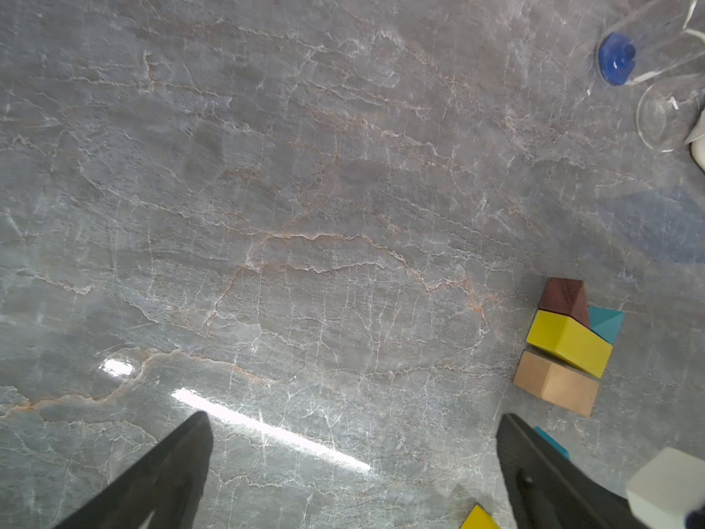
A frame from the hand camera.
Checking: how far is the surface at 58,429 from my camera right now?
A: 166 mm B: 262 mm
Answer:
A
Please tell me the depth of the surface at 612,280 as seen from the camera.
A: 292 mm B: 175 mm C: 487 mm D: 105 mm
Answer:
A
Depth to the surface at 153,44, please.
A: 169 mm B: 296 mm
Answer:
A
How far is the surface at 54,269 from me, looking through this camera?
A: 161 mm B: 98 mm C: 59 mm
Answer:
A
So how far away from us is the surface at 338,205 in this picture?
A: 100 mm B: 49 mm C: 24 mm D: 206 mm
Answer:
D
